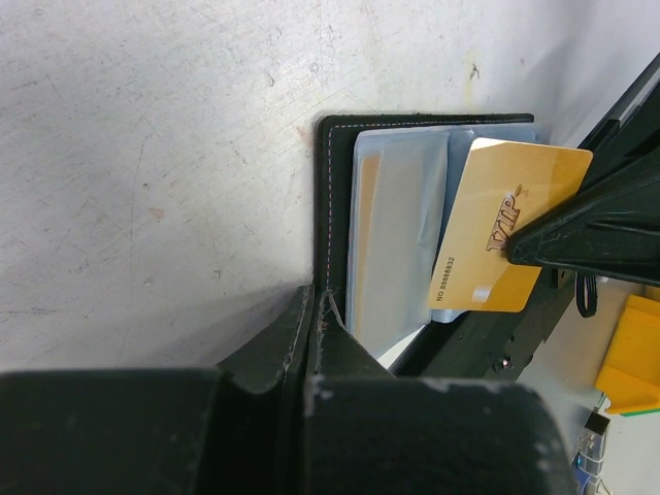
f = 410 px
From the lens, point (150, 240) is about 10.9 centimetres away.
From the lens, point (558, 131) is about 26.8 centimetres away.
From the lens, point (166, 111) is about 10.3 centimetres away.
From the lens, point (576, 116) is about 28.3 centimetres away.
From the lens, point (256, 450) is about 5.5 centimetres away.
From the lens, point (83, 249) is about 9.9 centimetres away.
